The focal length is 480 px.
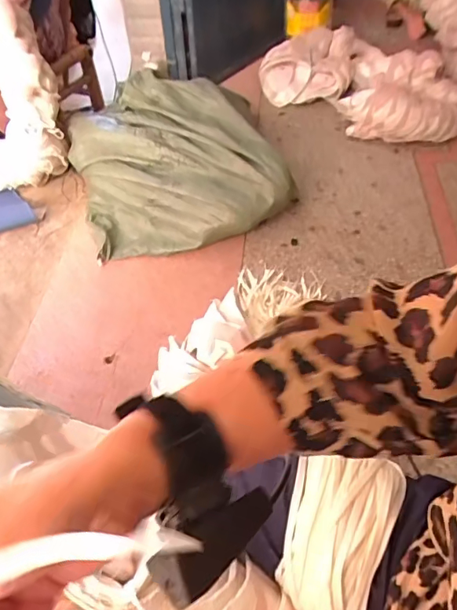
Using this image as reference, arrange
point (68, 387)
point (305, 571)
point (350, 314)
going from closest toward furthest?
point (350, 314) → point (305, 571) → point (68, 387)

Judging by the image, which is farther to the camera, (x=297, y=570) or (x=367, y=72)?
(x=367, y=72)

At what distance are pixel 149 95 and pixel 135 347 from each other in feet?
2.56

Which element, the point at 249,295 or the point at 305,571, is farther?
the point at 249,295

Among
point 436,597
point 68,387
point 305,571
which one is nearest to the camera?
point 436,597

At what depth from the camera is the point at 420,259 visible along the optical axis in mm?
1262

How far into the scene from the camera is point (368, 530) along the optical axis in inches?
17.08

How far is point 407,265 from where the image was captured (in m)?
1.24

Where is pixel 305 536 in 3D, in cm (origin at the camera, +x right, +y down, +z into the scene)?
(7.1, 21.4, 44.3)

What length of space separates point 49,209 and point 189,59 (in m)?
0.80

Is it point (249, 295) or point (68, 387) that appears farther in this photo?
point (249, 295)

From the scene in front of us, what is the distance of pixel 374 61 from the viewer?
197.8cm

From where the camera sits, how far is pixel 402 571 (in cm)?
36.4

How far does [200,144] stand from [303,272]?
1.535 ft

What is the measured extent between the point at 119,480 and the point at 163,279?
41.30 inches

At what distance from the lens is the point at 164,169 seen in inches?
53.08

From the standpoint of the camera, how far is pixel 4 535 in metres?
0.20

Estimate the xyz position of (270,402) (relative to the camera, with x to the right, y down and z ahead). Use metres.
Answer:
(0.023, 0.054, 0.263)

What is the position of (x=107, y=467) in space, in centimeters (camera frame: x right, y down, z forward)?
(-5.6, 7.6, 22.3)

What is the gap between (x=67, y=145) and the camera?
4.867ft

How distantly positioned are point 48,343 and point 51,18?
1216mm

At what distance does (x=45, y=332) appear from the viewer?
116.9 centimetres

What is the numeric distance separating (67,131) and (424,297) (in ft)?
4.81
